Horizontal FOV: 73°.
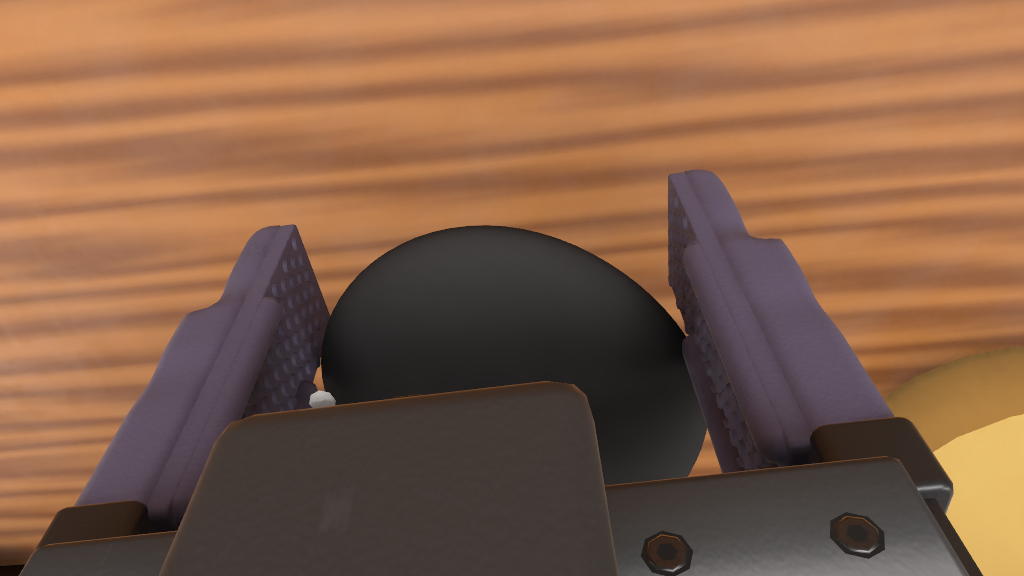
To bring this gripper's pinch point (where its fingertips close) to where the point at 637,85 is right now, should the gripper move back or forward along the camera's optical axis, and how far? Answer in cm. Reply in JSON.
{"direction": "forward", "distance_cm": 16.8}

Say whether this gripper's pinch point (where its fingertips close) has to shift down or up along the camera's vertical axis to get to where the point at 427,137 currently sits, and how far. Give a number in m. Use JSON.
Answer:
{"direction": "up", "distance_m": 0.066}

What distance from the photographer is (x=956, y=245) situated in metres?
0.37

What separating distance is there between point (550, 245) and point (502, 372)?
0.03 metres

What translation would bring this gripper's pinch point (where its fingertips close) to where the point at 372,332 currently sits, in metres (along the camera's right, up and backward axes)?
(-0.022, -0.017, 0.023)

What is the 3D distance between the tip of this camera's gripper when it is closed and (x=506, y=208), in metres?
0.21

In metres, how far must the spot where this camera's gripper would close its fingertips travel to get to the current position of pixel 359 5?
0.20

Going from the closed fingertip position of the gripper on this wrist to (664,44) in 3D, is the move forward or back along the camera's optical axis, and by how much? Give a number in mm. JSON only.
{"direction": "forward", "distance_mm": 157}

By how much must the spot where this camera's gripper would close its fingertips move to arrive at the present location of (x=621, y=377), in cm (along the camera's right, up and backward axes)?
(2.7, -2.6, 2.3)

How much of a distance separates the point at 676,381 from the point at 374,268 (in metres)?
0.06

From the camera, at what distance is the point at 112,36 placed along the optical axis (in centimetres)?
31.7

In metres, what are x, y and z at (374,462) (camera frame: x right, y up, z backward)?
(-0.010, -0.013, -0.052)

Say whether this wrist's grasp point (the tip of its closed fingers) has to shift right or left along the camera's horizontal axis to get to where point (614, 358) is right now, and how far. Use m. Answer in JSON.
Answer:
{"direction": "right", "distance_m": 0.025}

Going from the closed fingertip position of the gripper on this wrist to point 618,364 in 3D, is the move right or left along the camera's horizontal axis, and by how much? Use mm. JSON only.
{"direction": "right", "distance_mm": 26}

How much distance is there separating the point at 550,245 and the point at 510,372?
2.6cm

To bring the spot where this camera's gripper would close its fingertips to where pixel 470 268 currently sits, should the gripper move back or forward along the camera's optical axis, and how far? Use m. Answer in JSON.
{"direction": "back", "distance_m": 0.033}

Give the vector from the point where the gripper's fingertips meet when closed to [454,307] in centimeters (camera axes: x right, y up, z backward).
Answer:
(-0.5, -1.2, 3.1)

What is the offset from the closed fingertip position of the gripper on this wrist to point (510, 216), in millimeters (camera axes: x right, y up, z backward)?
(5, 29, -208)

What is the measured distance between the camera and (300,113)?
0.34 m

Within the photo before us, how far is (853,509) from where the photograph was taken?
6.7cm
